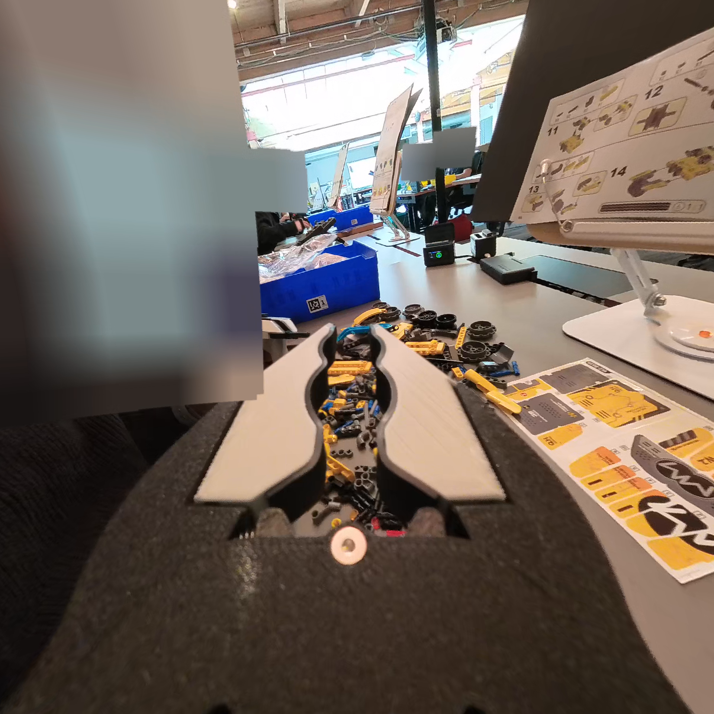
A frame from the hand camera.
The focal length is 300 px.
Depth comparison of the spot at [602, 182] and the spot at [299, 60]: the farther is the spot at [299, 60].
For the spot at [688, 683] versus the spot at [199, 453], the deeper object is the spot at [688, 683].
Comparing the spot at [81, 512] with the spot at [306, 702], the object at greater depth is the spot at [81, 512].
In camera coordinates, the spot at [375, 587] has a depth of 4.7 cm.
